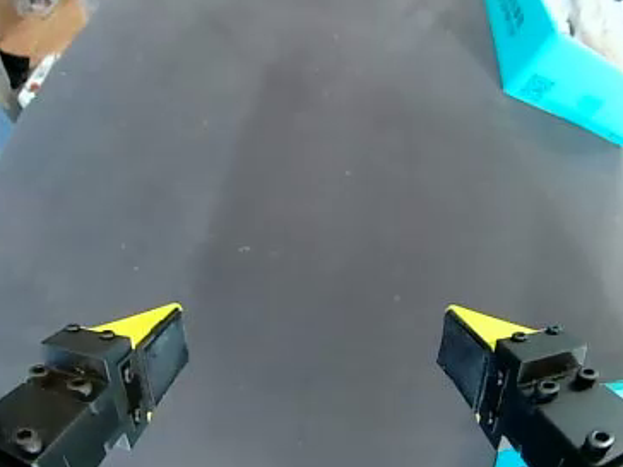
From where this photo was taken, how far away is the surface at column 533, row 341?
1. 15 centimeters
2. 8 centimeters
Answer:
2
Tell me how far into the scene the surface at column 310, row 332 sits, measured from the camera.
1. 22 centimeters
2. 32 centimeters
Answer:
2
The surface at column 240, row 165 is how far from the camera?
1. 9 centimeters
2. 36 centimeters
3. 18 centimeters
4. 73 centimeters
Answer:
2
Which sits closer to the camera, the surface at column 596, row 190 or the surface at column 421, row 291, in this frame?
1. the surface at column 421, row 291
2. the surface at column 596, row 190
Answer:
1
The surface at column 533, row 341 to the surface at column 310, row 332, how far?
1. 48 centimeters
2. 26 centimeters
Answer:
2
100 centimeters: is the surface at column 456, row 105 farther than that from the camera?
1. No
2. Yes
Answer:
1
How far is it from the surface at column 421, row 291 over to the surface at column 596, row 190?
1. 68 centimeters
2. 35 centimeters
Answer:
2
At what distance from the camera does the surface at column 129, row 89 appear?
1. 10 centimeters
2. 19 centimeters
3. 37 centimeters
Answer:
3
